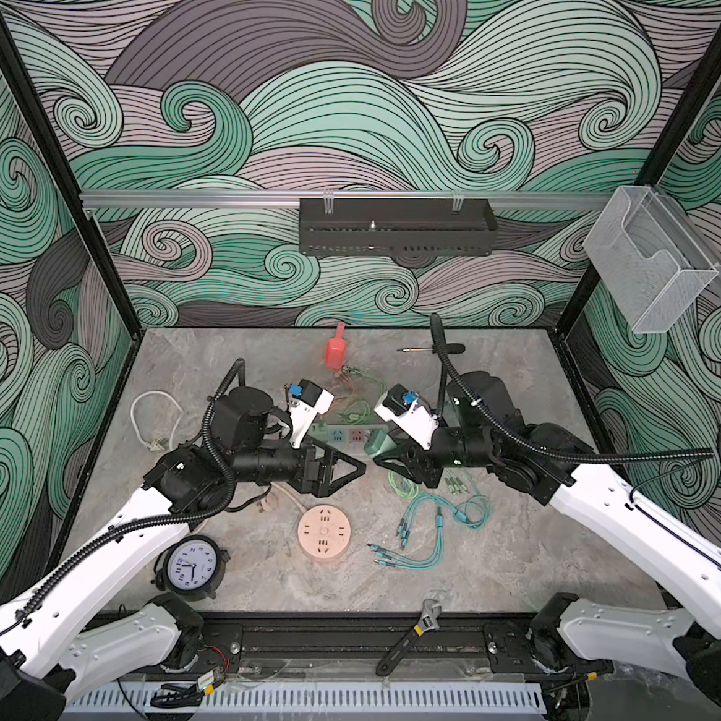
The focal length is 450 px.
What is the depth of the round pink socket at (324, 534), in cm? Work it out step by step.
Real span ≈ 10.6 cm
Opposite edges: (305, 514), (344, 554)
Span in pixels = √((344 - 305)² + (554 - 514)²) = 56 px
Depth = focal length · real span / span in pixels = 450 · 10.6 / 56 = 85.2 cm
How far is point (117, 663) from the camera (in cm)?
54.4
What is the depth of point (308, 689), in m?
0.717
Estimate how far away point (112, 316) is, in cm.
116.5
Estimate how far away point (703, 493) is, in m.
0.823
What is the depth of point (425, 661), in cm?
74.1
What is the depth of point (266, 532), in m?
0.882
